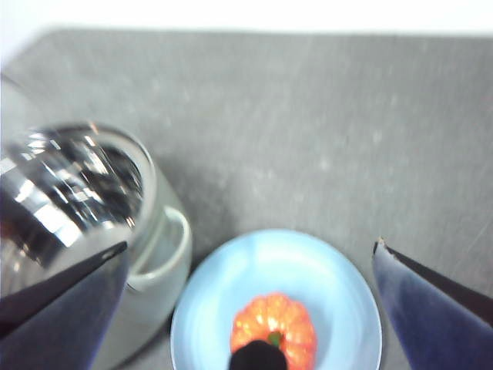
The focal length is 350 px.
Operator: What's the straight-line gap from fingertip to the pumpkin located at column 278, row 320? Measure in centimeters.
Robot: 19.1 cm
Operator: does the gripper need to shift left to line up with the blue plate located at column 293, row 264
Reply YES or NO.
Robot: NO
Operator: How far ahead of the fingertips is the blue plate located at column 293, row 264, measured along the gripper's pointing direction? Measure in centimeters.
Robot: 21.2 cm
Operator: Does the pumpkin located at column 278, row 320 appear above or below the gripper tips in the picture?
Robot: below
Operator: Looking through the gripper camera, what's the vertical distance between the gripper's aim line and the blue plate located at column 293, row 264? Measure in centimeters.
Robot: 15.0 cm down
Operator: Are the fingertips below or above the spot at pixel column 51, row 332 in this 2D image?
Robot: above
